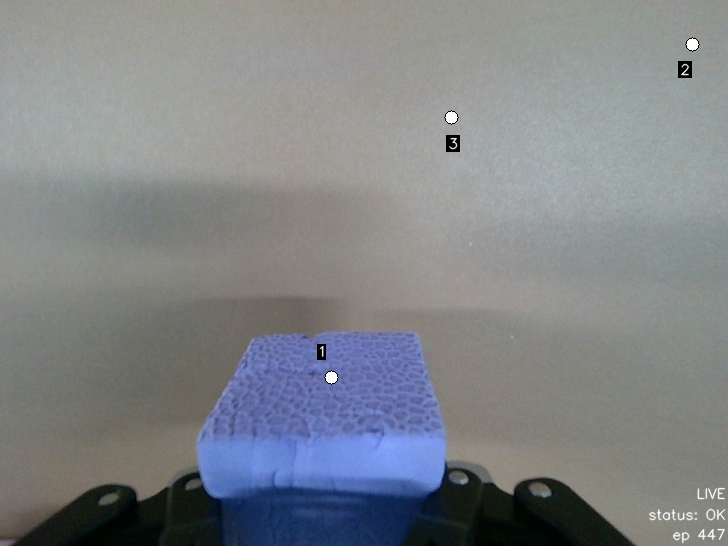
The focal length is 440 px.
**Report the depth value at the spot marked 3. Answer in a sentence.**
The spot marked 3 lies at roughly 21.0 cm from the camera.

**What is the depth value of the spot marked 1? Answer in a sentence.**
The distance between the camera and the spot marked 1 comes out to 12.7 cm.

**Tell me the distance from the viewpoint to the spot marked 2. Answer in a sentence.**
The z-distance from the camera to the spot marked 2 is 20.4 cm.

